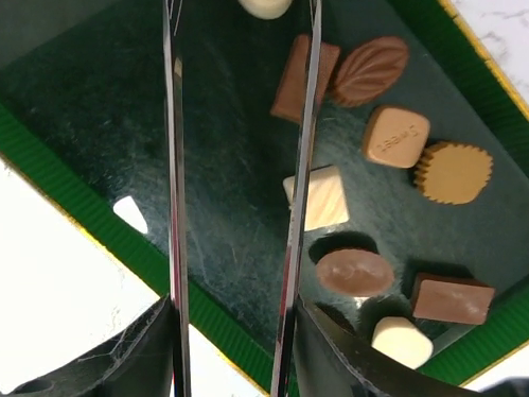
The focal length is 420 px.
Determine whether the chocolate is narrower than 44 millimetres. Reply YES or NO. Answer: YES
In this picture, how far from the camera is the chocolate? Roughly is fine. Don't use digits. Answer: one hundred eighty-seven millimetres
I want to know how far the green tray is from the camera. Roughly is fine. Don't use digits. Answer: two hundred five millimetres
